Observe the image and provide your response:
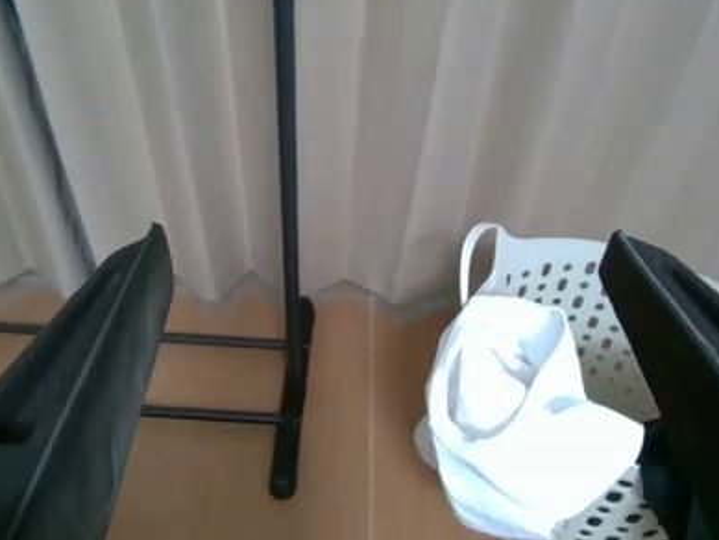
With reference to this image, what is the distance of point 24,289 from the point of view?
120.1cm

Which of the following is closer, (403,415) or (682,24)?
(682,24)

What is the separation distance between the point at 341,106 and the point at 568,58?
1.139ft

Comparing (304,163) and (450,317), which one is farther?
(450,317)

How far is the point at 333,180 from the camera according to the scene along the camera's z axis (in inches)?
41.96

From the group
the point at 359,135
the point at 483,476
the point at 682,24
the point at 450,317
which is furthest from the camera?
the point at 450,317

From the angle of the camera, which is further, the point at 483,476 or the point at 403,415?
the point at 403,415

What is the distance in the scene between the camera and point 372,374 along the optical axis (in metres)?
1.107

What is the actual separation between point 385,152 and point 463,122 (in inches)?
5.39

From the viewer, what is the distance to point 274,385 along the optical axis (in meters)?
1.074

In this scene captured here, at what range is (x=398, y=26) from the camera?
2.852 feet

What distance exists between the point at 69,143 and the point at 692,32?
36.75 inches

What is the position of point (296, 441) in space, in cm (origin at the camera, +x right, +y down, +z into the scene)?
(-10.0, 27.5, 95.9)

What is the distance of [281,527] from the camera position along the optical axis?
888mm

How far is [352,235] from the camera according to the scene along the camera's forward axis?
117.4 centimetres

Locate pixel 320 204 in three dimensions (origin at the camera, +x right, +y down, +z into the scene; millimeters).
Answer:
(-68, -117, 1075)

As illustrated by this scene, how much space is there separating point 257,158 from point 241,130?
54mm

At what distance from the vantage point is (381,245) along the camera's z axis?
3.754 ft

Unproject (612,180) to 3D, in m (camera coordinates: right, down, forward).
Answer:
(0.435, -0.153, 1.038)

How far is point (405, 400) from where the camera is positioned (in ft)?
3.511

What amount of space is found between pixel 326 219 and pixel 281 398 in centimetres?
33.3

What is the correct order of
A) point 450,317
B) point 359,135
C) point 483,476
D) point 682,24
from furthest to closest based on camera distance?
point 450,317 > point 359,135 > point 682,24 > point 483,476

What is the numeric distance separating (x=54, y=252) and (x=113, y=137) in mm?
265
